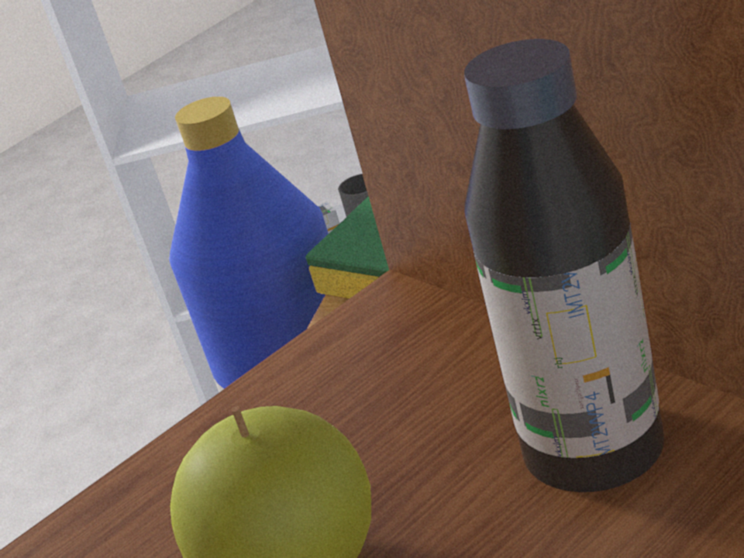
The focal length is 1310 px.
Which is closer to the camera if you compare point (269,57) and point (109,120)? Reply in plain English.
=> Of point (109,120) and point (269,57), the one nearer the lens is point (109,120).
I'd like the distance from the camera to point (15,478). Reply in plain English.
=> From where the picture was taken, point (15,478) is about 2.36 m away.
whats closer to the camera point (118,451) or the bottle @ (559,273)
Reply in plain English.
=> Between point (118,451) and the bottle @ (559,273), the one that comes first in depth is the bottle @ (559,273).
distance camera point (716,373)
Reply in plain English.
=> The estimated depth of point (716,373) from the camera is 0.44 m.
Looking at this photo, would you say point (537,400) is nearer to the camera than point (45,283)? True or false?
=> True
